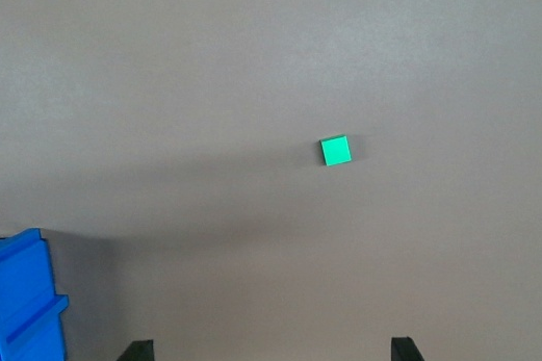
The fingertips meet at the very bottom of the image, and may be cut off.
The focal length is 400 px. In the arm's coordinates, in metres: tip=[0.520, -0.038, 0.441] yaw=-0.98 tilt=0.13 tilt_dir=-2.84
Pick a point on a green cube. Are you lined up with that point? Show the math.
Green cube: pixel (335, 146)
Where the gripper would land: (300, 169)
Error right in the image ~ 0.050 m
Error up in the image ~ 0.036 m
Image right, in the arm's axes = (cos(yaw), sin(yaw)) = (cos(-0.98), sin(-0.98)) = (0.557, -0.830)
Image up, in the arm's axes = (-sin(yaw), cos(yaw)) = (0.830, 0.557)
Move = error right * image right + error up * image up = 0.050 * (0.557, -0.830) + 0.036 * (0.830, 0.557) = (0.058, -0.021) m
Target = tip + move = (0.520, -0.038) + (0.058, -0.021) = (0.578, -0.059) m
Length of the move = sqrt(0.058**2 + (-0.021)**2) = 0.062 m
Lined up (within 0.02 m)? 0.062 >= 0.02, so no
